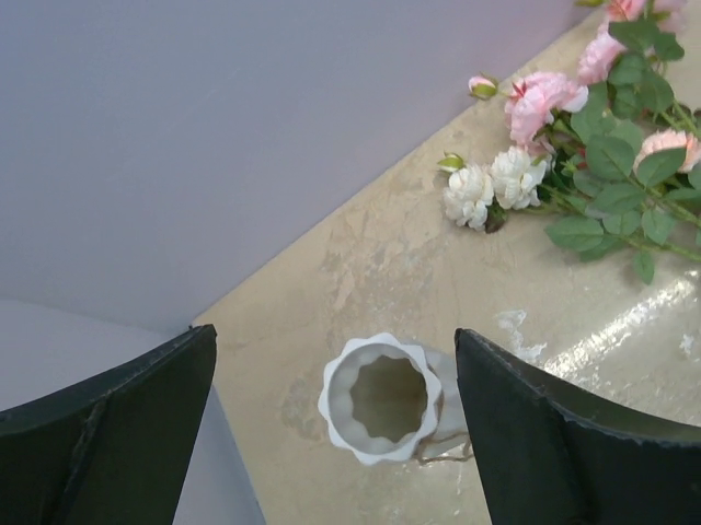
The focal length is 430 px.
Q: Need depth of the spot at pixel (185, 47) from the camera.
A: 326 mm from the camera.
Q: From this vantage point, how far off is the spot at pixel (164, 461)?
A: The spot at pixel (164, 461) sits about 107 mm away.
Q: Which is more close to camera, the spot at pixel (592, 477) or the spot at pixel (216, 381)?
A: The spot at pixel (592, 477) is closest.
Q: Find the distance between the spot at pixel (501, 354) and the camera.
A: Looks like 113 mm.
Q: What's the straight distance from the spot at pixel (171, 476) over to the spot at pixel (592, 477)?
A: Somewhere around 100 mm.
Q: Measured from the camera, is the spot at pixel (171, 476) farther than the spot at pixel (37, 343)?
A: no
